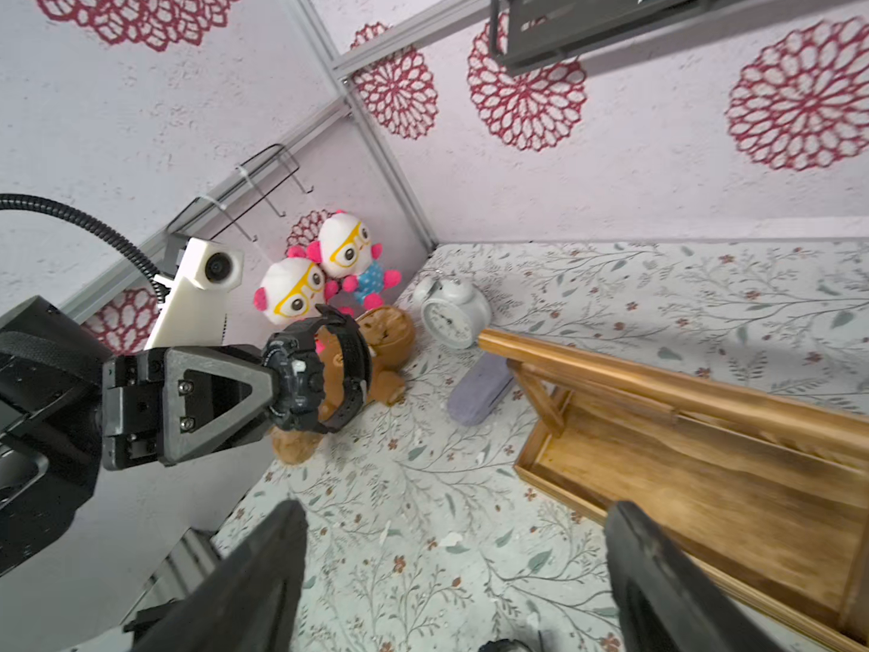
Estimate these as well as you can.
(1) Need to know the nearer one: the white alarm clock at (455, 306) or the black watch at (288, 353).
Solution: The black watch is nearer.
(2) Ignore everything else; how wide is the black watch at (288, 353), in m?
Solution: Just about 0.058 m.
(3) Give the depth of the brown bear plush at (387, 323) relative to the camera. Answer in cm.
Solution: Looks like 70.6 cm.
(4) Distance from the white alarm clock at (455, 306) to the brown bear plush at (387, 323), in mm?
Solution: Around 153 mm, point to point.
